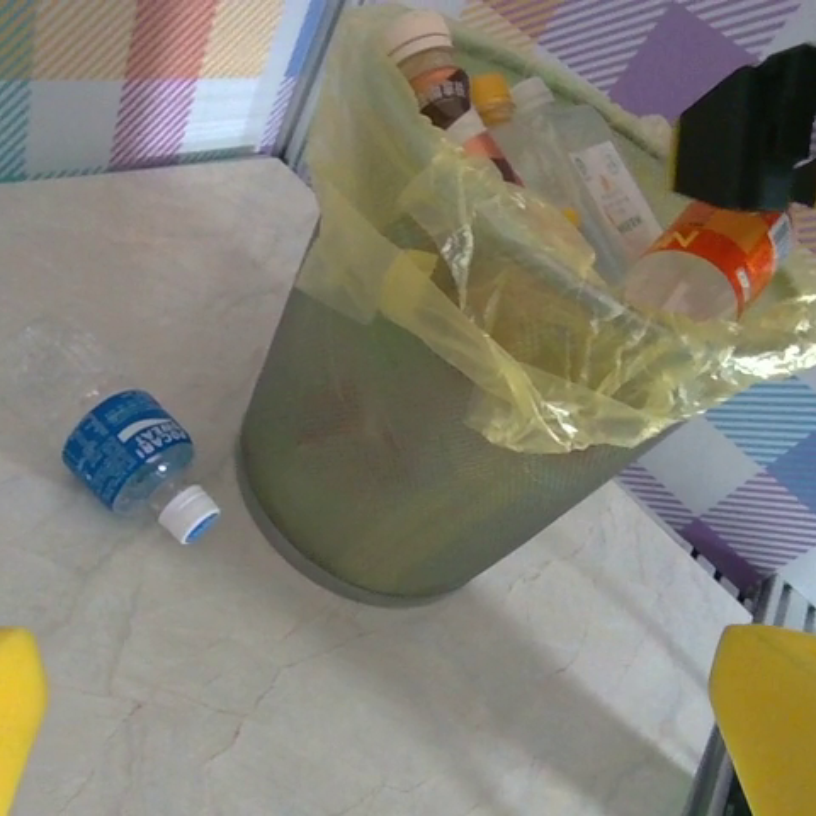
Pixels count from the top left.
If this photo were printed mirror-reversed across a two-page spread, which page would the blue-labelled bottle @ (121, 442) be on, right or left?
right
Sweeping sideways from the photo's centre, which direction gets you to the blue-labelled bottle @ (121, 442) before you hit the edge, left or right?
left
